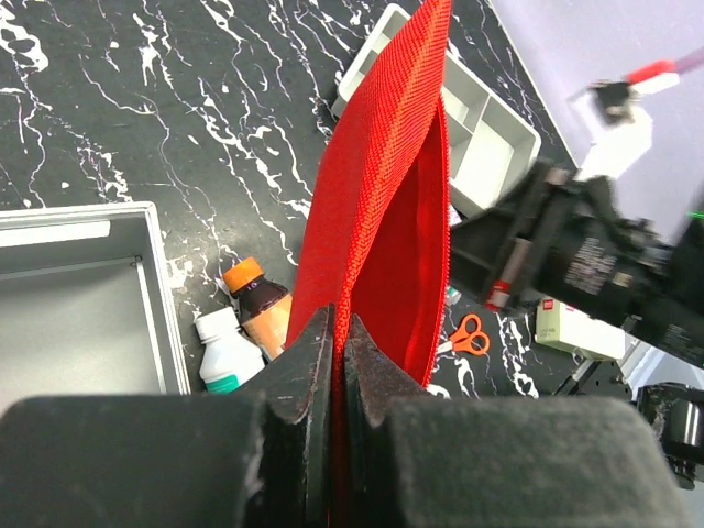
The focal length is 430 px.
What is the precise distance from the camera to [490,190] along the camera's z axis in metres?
0.501

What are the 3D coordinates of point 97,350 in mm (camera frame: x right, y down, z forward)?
(-171, 58, 297)

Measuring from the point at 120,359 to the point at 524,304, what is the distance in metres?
0.276

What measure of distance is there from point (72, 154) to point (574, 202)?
345mm

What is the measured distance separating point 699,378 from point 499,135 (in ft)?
1.563

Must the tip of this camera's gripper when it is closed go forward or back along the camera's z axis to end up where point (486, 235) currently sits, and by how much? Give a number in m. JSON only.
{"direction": "forward", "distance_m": 0.143}

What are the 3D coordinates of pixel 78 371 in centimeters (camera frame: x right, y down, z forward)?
(-18.0, 7.1, 28.9)

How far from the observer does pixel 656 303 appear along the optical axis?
0.745 feet

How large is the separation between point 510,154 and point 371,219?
47.0cm

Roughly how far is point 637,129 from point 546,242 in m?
0.088

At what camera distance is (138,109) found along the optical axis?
34.3 centimetres

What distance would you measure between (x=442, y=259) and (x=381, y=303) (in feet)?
0.091

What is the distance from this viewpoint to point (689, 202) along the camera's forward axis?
1.794 ft

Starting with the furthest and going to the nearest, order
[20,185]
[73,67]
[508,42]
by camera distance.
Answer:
[508,42] > [73,67] > [20,185]

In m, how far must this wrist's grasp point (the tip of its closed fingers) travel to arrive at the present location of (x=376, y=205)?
0.047

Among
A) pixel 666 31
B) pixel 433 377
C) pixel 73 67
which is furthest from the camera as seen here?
pixel 666 31

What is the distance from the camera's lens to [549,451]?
0.031 meters

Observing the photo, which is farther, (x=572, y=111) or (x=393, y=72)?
(x=572, y=111)

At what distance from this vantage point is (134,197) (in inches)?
13.00

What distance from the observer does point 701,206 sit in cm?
17.8

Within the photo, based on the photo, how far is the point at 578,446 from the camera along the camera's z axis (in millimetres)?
31

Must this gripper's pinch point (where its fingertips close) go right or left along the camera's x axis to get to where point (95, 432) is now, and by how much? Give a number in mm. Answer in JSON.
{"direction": "left", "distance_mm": 17}

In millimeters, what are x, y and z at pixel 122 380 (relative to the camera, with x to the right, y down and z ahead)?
(-155, 79, 300)

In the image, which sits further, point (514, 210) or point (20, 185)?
point (20, 185)

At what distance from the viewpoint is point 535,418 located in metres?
0.033

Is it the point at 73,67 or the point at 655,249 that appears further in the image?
the point at 73,67

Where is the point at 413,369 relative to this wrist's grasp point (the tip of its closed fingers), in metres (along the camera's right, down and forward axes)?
(0.026, 0.017, 0.004)
